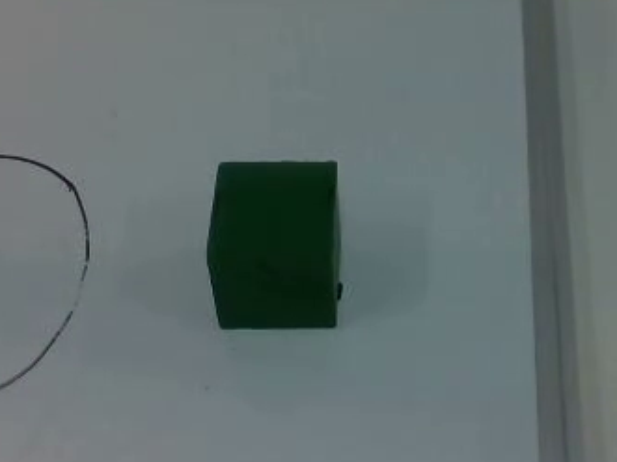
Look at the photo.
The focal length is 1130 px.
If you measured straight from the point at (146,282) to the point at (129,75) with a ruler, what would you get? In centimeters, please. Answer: 14.1 centimeters or so.
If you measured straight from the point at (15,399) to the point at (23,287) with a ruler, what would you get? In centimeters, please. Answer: 5.8 centimeters or so.
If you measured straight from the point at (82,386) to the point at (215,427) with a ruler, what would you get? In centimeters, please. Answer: 5.9 centimeters or so.
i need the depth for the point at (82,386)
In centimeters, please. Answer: About 46.4 centimeters from the camera.
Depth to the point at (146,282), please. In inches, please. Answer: 19.6 inches.
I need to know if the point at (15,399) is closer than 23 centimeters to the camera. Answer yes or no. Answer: No
